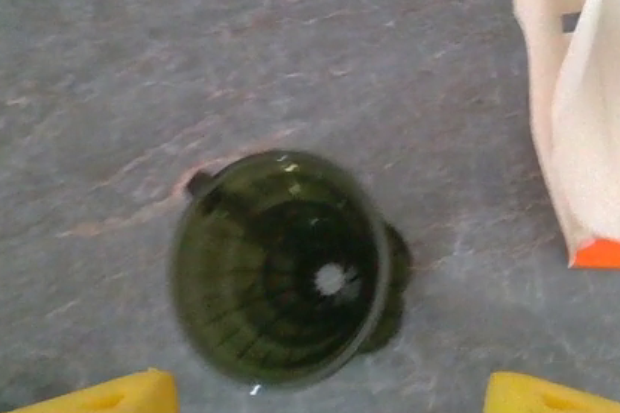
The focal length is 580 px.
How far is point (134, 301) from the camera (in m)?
0.371
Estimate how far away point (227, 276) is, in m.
0.289
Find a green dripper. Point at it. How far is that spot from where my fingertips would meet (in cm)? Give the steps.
Where the fingertips would meet: at (331, 399), depth ≈ 9.3 cm
Green dripper: at (291, 270), depth ≈ 32.5 cm
Ahead = object depth - fingertip depth = 32.5 - 9.3 = 23.2 cm
Right of the fingertips ≈ -2.2 cm
Down from the fingertips ≈ 1.5 cm
Distance = sqrt(ahead^2 + right^2 + down^2) = sqrt(23.2^2 + (-2.2)^2 + 1.5^2) = 23.4 cm
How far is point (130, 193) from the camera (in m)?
0.391
